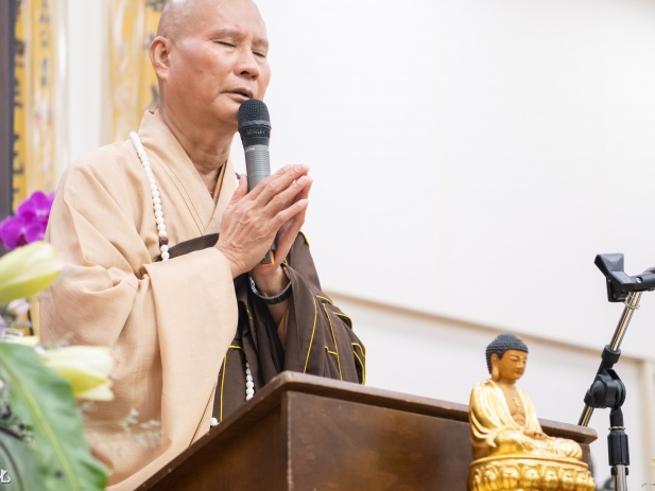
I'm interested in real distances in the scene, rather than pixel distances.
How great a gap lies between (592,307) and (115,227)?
3817 mm

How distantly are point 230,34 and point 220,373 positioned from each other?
2.49 ft

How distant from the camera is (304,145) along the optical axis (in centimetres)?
514

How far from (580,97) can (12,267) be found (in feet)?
17.2

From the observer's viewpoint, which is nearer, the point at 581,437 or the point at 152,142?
the point at 581,437

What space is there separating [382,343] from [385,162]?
741 millimetres

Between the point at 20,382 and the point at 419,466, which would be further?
the point at 419,466

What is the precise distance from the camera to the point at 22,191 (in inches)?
162

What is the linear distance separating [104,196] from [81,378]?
4.49ft

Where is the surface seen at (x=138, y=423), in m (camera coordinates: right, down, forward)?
(-0.33, 0.32, 2.36)

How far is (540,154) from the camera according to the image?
6.01 meters

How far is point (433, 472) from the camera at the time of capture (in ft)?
5.94

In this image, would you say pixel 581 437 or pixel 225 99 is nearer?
pixel 581 437

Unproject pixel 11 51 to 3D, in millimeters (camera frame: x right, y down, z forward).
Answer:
(-972, -597, 4098)

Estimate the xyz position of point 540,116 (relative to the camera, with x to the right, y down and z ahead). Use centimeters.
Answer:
(97, -59, 605)

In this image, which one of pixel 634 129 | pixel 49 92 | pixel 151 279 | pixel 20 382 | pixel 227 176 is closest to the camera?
pixel 20 382

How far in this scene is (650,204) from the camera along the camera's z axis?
6.36 metres

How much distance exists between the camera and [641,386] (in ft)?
20.1

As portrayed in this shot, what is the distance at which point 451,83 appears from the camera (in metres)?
5.76

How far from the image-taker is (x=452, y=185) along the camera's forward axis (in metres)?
5.67

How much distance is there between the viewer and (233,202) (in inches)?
101

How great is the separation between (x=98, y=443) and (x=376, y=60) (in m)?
3.44

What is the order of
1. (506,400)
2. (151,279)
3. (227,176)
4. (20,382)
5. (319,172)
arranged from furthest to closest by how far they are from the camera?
1. (319,172)
2. (227,176)
3. (151,279)
4. (506,400)
5. (20,382)
